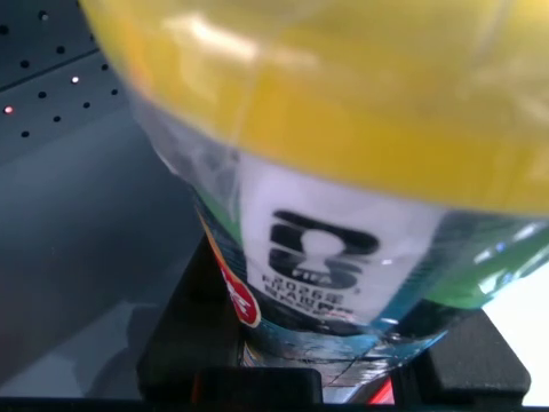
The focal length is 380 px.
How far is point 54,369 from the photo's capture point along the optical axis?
0.696 ft

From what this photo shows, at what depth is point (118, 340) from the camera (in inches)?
8.79

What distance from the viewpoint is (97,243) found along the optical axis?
25.4cm

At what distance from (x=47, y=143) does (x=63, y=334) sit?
0.501ft

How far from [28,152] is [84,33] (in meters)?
0.099

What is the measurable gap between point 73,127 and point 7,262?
4.62 inches

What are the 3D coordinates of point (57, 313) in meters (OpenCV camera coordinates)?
(-0.133, 0.066, 0.228)

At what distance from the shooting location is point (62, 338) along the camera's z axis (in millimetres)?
221

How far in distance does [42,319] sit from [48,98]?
0.521 feet

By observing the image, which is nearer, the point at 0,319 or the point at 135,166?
the point at 0,319

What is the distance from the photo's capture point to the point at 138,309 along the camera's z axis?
0.768 feet

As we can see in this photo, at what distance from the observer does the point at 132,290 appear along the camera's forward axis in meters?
0.240

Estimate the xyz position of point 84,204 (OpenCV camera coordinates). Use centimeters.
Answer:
(-13.6, -0.1, 26.9)

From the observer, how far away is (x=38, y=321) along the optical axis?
225 mm

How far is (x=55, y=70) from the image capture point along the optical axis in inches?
10.55

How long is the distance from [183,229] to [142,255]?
33 mm

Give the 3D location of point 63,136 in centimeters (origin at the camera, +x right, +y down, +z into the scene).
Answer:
(-16.8, -5.5, 29.9)

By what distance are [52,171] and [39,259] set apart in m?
0.072

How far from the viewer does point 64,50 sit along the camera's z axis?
0.266 meters
